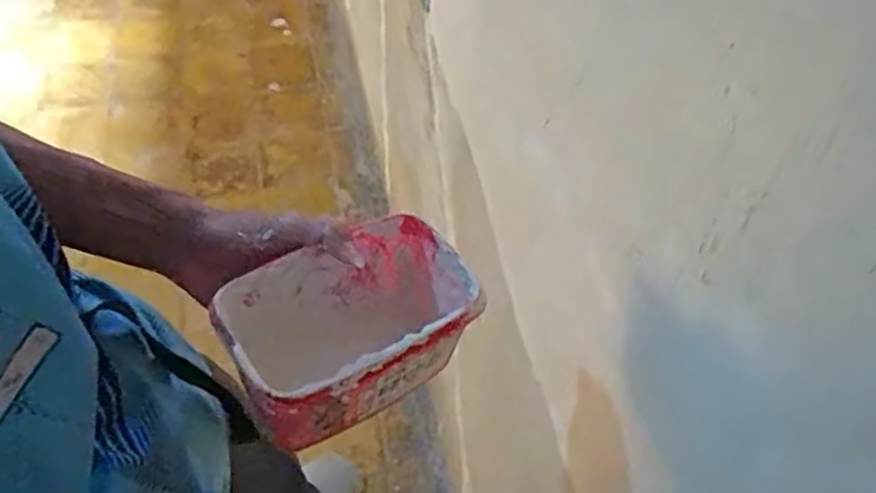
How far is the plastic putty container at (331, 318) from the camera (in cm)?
44.8
